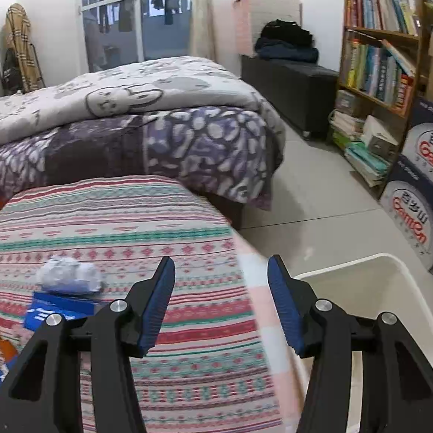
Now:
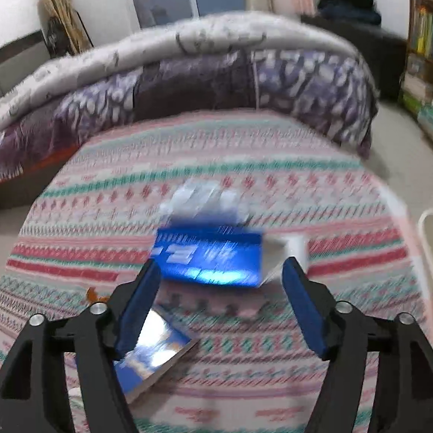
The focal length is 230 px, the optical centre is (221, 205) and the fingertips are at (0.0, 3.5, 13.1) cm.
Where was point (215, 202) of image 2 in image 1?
[72, 274]
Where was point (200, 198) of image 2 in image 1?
[60, 270]
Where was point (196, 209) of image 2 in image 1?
[56, 280]
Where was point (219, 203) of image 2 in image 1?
[75, 275]
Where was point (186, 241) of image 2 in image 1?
[48, 305]
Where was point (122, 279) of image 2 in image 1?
[18, 327]
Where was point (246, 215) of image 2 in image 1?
[98, 285]
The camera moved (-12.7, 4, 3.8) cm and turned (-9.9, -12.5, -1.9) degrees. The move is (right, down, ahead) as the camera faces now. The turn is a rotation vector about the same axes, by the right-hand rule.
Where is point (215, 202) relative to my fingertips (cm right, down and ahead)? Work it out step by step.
Same point in image 1: (72, 274)
Lens distortion: too large to triangulate
Estimated depth ≈ 23.7 cm
Right of the camera = (x − centre x) × depth / focal length = (215 − 221) × 23.7 / 230 = -0.6 cm
Down from the camera = (y − centre y) × depth / focal length = (202 − 205) × 23.7 / 230 = -0.3 cm
Offset = (right, down, depth) − fingertips = (-0.6, -0.3, 23.7) − (0.0, 3.5, 13.1) = (-0.6, -3.8, 10.6) cm
Between the fingers? no
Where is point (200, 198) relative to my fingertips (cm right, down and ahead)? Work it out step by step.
Same point in image 1: (60, 270)
Lens distortion: too large to triangulate
Estimated depth ≈ 23.2 cm
Right of the camera = (x − centre x) × depth / focal length = (200 − 221) × 23.2 / 230 = -2.1 cm
Down from the camera = (y − centre y) × depth / focal length = (198 − 205) × 23.2 / 230 = -0.7 cm
Offset = (right, down, depth) − fingertips = (-2.1, -0.7, 23.2) − (0.0, 3.5, 13.1) = (-2.1, -4.2, 10.1) cm
Between the fingers? no
